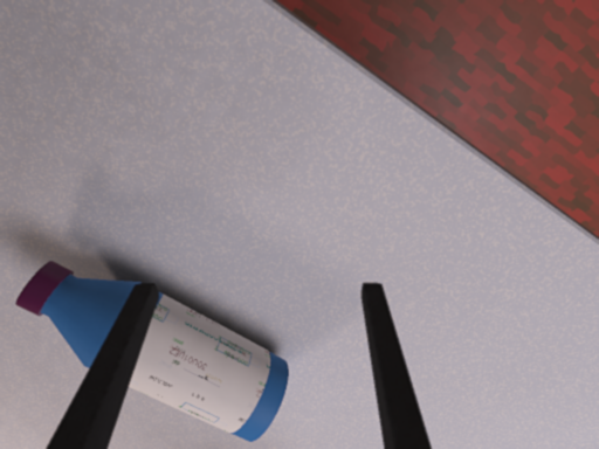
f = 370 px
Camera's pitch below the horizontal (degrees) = 59°
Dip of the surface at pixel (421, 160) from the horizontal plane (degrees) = 0°
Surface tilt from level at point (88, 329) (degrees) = 39°
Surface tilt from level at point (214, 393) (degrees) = 32°
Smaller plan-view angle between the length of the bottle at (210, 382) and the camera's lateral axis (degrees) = 36°
